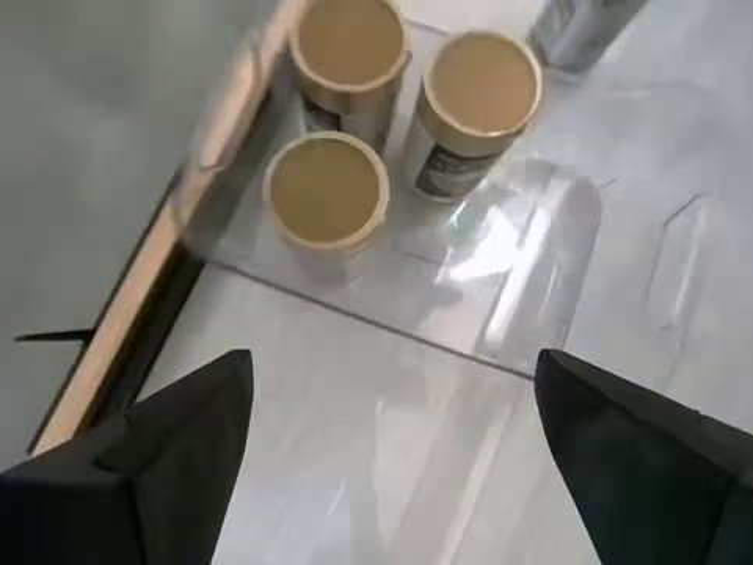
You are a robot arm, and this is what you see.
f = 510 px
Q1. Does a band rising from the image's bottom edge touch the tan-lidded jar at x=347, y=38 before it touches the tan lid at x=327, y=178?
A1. no

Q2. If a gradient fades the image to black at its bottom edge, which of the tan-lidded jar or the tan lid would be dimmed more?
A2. the tan lid

